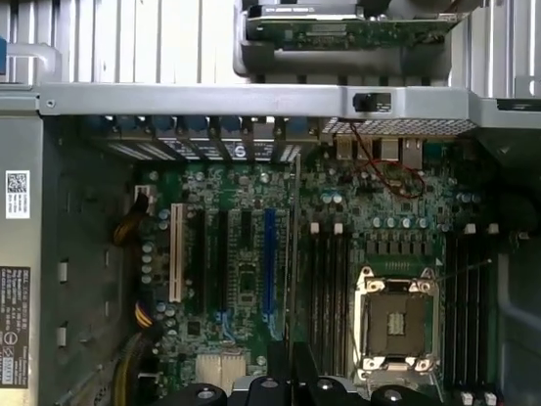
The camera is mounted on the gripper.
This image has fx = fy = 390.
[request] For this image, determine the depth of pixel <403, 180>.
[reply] around 0.354 m
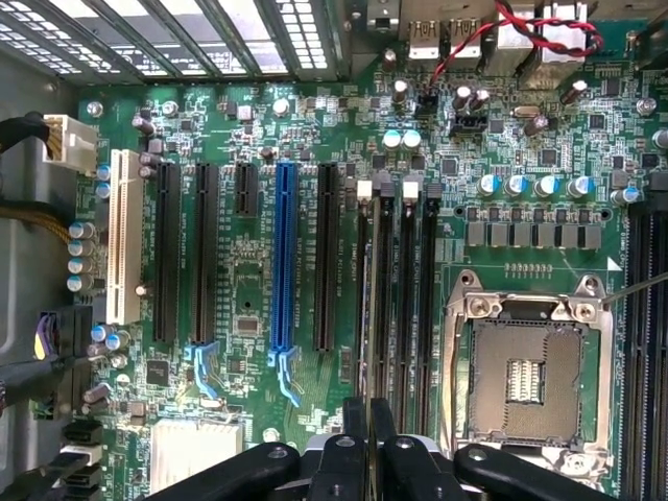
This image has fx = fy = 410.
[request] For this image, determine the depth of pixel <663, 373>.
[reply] around 0.185 m
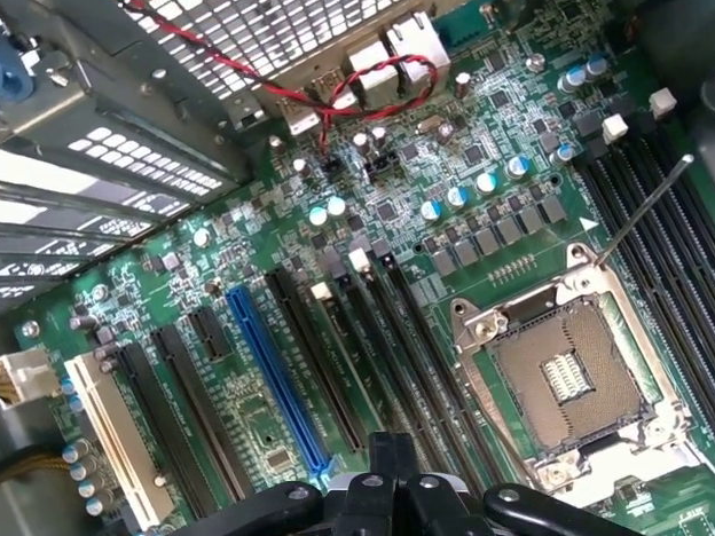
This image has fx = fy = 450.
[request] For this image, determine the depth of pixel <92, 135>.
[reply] around 0.120 m
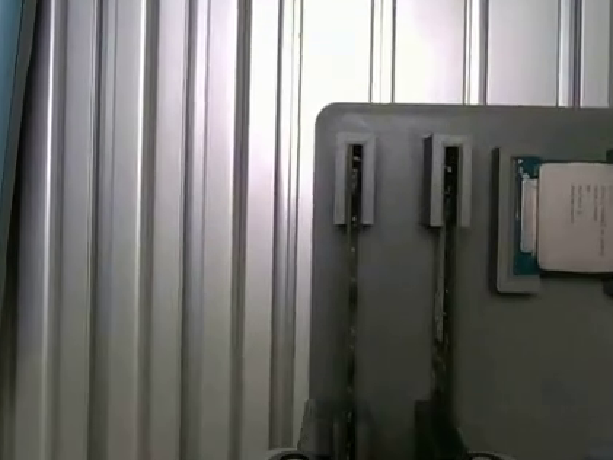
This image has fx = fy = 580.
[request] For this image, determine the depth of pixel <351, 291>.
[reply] around 0.233 m
